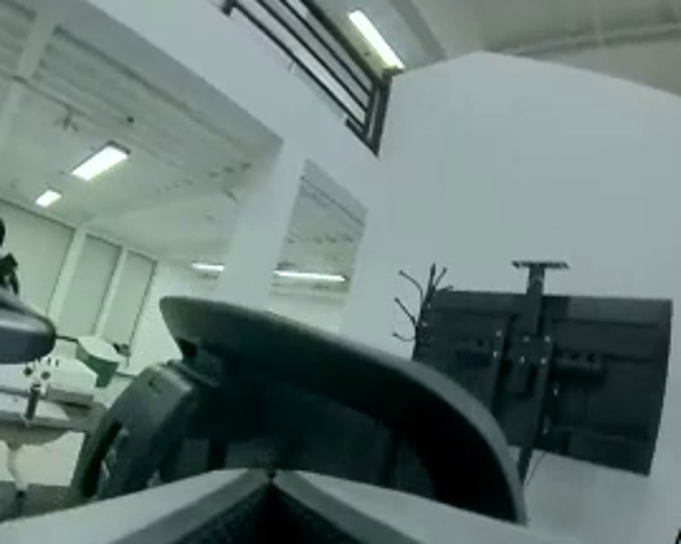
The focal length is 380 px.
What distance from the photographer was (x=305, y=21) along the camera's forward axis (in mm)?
2459

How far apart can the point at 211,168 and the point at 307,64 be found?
1.211m

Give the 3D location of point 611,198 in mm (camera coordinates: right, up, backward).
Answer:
(1424, 375, -1838)

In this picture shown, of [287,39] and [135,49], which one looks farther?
[287,39]

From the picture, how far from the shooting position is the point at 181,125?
2.537 meters

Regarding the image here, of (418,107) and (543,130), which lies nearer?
(543,130)

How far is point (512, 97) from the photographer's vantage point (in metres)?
2.364

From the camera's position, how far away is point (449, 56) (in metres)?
4.191

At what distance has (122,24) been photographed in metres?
1.347

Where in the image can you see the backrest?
(320, 385)

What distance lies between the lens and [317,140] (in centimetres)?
233.9

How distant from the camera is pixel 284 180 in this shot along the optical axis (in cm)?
215.9

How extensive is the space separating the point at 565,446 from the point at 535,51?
217.07 inches

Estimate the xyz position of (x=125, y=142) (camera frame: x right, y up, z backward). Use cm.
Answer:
(-182.1, 113.4, -286.9)

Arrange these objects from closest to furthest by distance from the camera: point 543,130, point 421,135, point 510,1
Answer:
point 543,130 < point 421,135 < point 510,1

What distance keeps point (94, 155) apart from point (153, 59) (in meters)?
1.424

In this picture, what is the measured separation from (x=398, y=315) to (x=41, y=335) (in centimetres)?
225.1

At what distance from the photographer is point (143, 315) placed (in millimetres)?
5186
